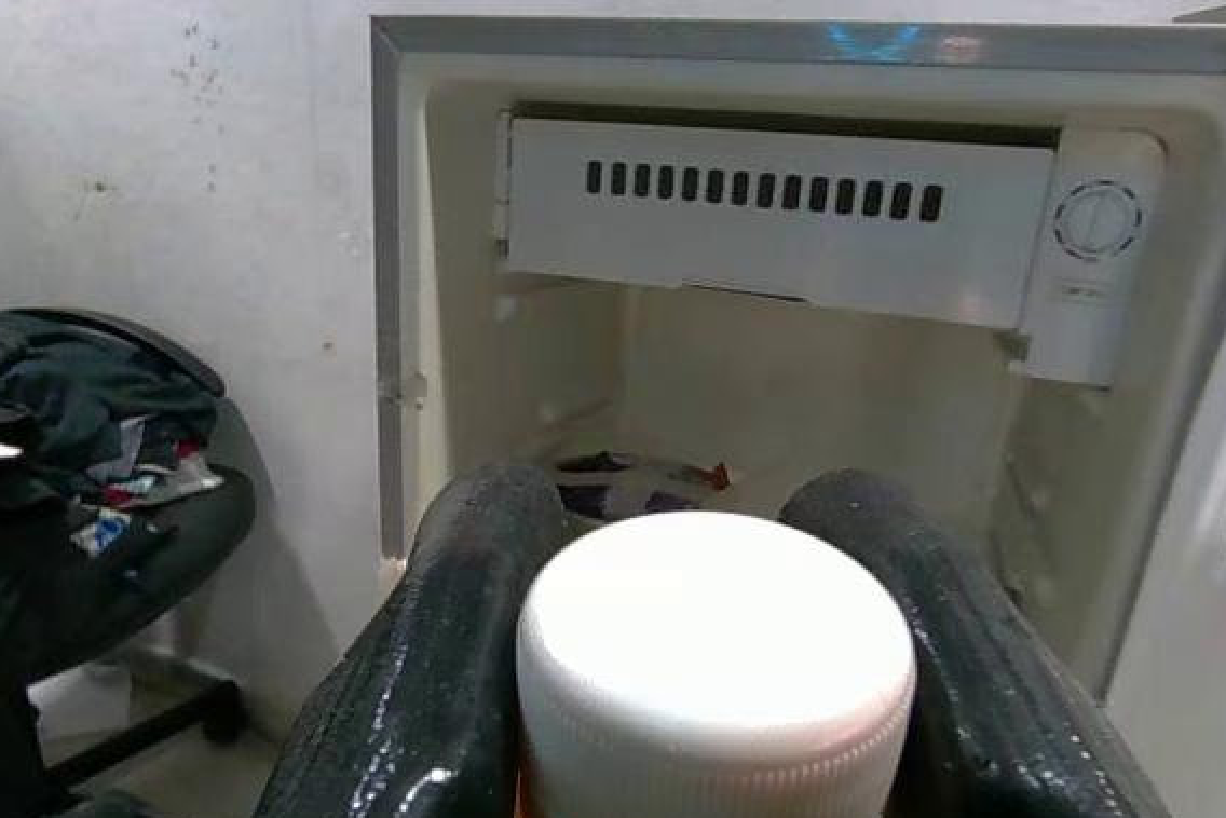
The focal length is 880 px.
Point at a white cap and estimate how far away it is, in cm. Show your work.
Pixel: (715, 665)
Opposite edges: (525, 725), (905, 725)
Size in the image = 905 − 525 = 380 px
Real size ≈ 2.6 cm
Distance = focal length × real size ÷ size in the image = 880 × 2.6 ÷ 380 = 6.0 cm
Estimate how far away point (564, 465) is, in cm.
70.6
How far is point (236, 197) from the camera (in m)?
0.961
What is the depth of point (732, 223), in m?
0.519
